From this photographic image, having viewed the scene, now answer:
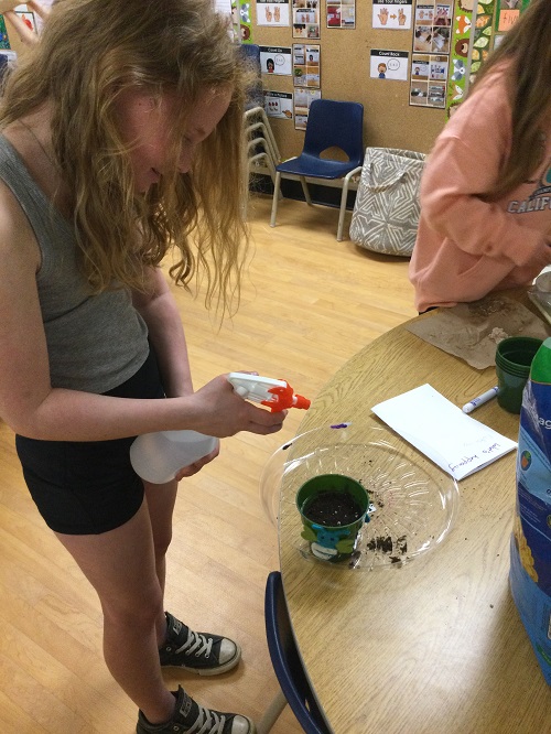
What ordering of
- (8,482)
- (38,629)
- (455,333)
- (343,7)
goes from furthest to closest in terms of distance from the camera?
1. (343,7)
2. (8,482)
3. (38,629)
4. (455,333)

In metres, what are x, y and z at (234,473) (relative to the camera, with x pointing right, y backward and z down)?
(-0.15, -2.13, 0.37)

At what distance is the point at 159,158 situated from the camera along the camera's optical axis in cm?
80

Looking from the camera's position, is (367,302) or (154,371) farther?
(367,302)

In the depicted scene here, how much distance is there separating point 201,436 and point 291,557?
27 cm

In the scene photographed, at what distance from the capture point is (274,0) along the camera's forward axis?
3.90 metres

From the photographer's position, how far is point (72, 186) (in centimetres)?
77

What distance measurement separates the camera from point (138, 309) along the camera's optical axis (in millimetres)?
1173

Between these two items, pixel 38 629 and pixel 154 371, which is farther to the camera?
pixel 38 629

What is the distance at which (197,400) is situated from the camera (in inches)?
33.4

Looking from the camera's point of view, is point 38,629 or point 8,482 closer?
point 38,629

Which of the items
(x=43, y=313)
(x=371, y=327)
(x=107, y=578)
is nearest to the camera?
(x=43, y=313)

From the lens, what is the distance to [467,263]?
54.5 inches

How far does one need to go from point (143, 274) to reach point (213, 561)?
3.59 ft

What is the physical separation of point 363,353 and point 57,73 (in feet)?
2.49

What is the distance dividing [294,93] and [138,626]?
3.84 meters

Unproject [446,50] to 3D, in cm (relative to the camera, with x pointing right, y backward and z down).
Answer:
(96, -340, -177)

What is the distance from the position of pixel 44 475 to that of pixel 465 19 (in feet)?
11.0

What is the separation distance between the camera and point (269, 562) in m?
1.80

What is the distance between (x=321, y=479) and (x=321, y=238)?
3.22 m

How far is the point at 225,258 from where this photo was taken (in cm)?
118

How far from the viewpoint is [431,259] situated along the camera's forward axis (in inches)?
57.7

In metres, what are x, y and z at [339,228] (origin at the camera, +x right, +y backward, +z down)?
(0.41, -3.84, -0.87)
